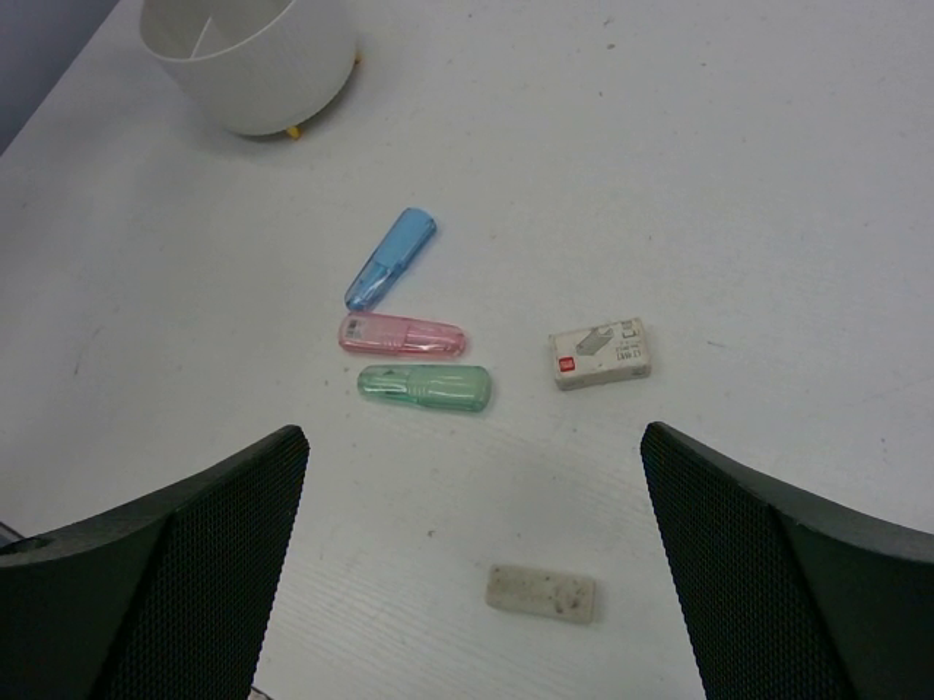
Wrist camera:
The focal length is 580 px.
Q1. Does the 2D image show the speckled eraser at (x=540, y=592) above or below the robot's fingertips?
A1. below

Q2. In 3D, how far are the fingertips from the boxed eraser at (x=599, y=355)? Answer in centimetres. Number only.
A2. 18.9

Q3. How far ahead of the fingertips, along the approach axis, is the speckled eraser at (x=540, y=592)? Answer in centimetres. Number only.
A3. 1.3

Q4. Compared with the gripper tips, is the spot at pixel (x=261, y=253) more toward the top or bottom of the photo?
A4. top

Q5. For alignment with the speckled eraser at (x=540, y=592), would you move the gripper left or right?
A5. right

